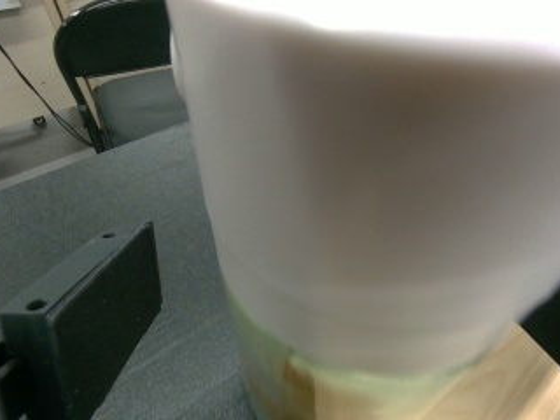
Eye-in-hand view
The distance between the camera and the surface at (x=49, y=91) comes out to 136.5 centimetres.
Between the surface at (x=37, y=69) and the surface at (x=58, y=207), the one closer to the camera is the surface at (x=58, y=207).
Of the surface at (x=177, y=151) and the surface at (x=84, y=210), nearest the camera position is the surface at (x=84, y=210).
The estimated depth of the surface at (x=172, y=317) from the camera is 31.8 centimetres.
